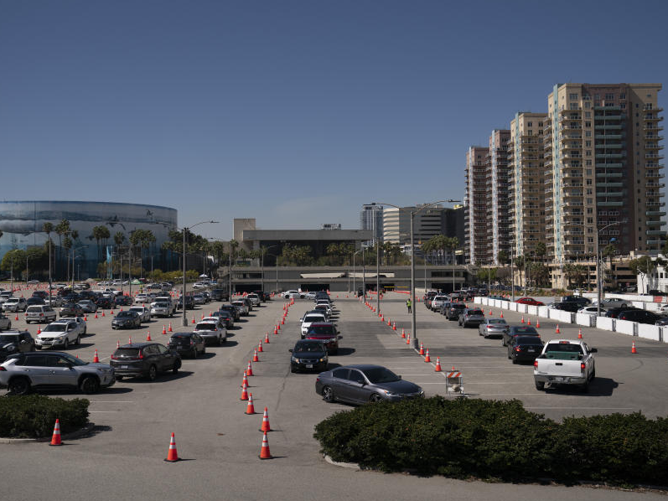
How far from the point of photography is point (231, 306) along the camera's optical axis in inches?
2284

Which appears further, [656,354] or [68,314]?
[68,314]

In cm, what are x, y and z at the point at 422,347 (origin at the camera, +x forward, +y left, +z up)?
(3672, -505, -558)

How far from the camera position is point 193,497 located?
1105cm

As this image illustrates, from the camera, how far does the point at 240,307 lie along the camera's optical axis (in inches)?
2490

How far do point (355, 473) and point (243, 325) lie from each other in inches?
1625

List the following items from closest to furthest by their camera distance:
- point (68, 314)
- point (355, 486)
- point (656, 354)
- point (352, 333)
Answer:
1. point (355, 486)
2. point (656, 354)
3. point (352, 333)
4. point (68, 314)

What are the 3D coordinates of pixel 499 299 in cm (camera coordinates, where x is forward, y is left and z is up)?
(7858, -2021, -603)

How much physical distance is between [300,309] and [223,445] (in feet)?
193

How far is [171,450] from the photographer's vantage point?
13.5 meters

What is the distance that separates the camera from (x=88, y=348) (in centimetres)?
3670

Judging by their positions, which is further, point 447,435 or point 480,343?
point 480,343

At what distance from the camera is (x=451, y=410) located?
1432 cm

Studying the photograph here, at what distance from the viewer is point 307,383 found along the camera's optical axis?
2464 cm

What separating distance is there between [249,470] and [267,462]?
2.34 feet

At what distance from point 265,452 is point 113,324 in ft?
122

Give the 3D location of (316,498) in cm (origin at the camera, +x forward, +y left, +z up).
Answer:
(1117, 31, -435)

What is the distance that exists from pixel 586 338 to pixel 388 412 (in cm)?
3287

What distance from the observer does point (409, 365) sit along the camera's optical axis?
29.8 meters

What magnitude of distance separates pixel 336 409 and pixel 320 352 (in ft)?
26.8

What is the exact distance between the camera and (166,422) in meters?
17.7

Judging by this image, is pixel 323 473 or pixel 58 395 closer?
pixel 323 473

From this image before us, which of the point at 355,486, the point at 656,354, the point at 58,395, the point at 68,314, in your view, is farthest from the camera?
the point at 68,314
